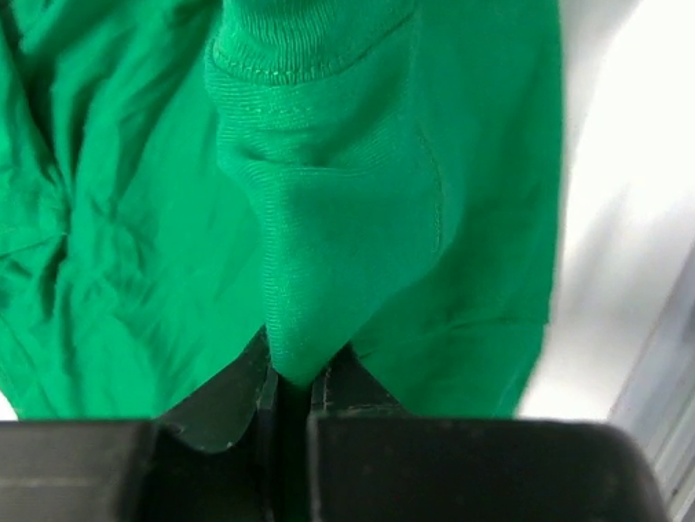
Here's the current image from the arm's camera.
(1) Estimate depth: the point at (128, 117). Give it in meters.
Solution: 0.276 meters
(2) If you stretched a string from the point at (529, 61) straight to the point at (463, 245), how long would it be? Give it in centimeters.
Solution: 8.1 centimeters
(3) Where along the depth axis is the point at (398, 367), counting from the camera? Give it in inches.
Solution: 9.9 inches
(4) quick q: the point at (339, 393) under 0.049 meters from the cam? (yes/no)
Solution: no
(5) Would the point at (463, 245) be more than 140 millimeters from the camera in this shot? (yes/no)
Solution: yes
